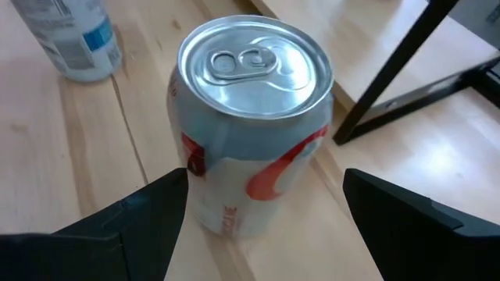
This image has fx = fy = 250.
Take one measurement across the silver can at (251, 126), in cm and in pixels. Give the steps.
Real size ≈ 5.4 cm
Edge pixels: (171, 126), (327, 126)
Apparent size = 327 − 171 = 156 px
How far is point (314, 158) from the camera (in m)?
0.212
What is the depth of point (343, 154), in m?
0.217
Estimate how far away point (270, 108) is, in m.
0.076
